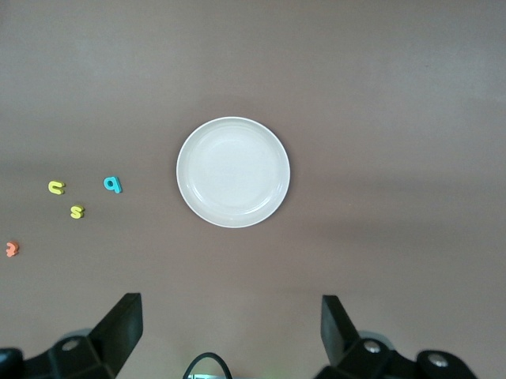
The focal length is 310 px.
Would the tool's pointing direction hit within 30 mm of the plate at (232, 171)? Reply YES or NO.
NO
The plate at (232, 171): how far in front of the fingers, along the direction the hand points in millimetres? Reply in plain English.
399 mm ahead.
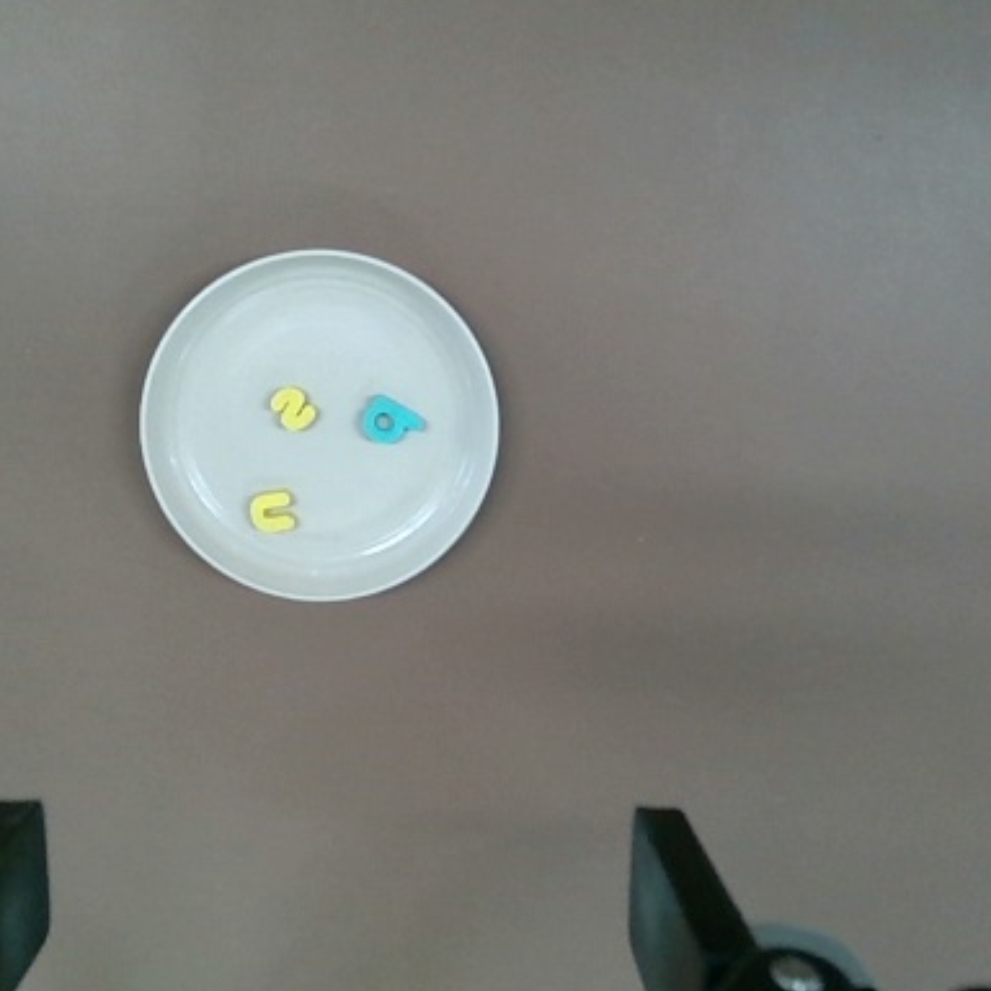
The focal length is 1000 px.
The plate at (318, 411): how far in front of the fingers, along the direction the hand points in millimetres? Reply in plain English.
417 mm ahead.
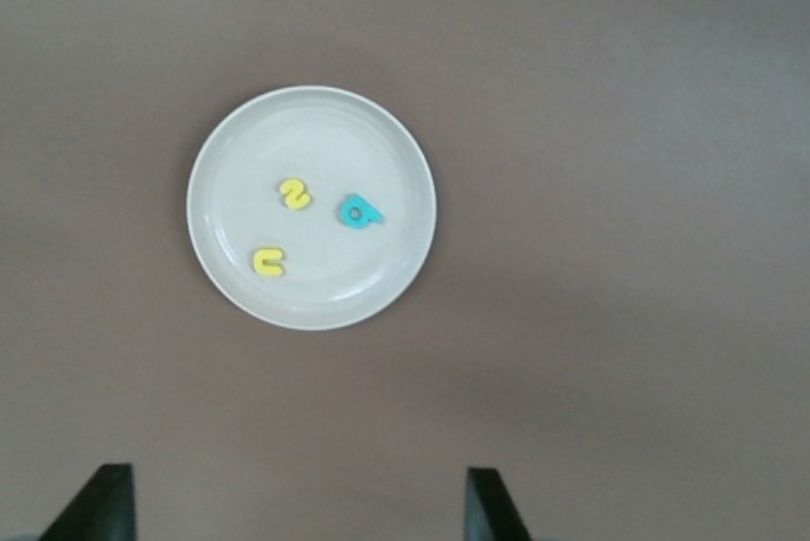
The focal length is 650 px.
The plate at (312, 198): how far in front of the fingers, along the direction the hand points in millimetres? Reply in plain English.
383 mm ahead.
